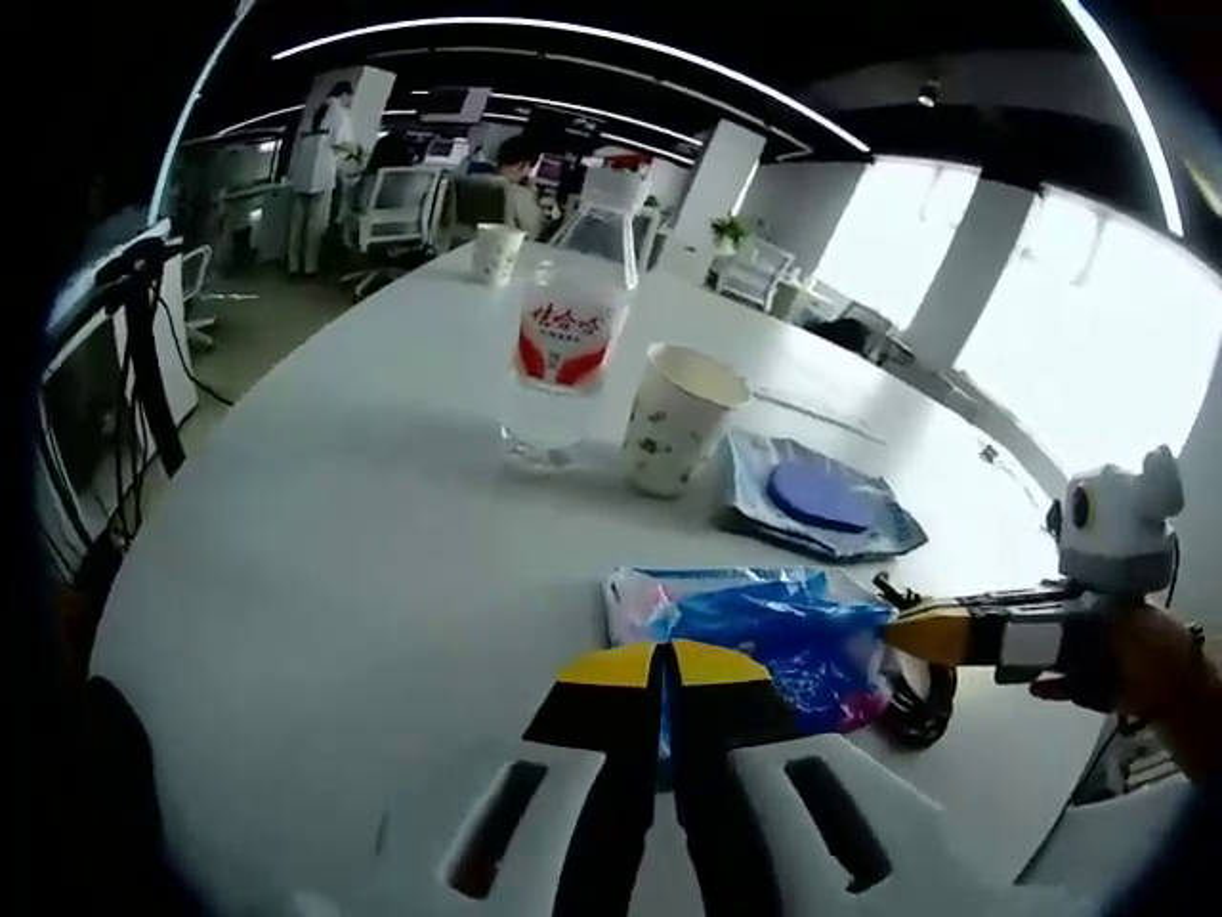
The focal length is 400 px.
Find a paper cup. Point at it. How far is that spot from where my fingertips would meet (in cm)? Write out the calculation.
Where the fingertips would meet: pixel (643, 626), depth ≈ 12.4 cm
Paper cup: pixel (669, 447), depth ≈ 23.4 cm
Ahead = object depth - fingertip depth = 23.4 - 12.4 = 11.0 cm
Right of the fingertips ≈ 1.3 cm
Down from the fingertips ≈ -6.4 cm
Total distance = sqrt(ahead^2 + right^2 + down^2) = sqrt(11.0^2 + 1.3^2 + (-6.4)^2) = 12.8 cm
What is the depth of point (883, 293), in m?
2.936
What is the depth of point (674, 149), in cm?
465.7
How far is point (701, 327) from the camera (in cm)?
62.8
